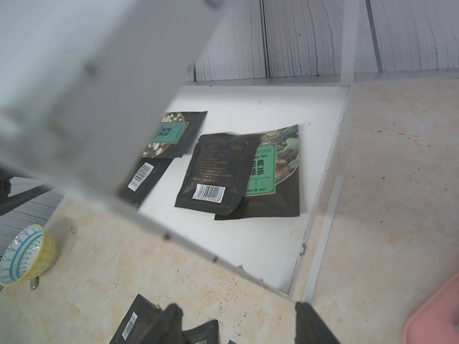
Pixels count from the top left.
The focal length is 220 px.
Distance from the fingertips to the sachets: 15 centimeters.
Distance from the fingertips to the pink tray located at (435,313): 27 centimeters.
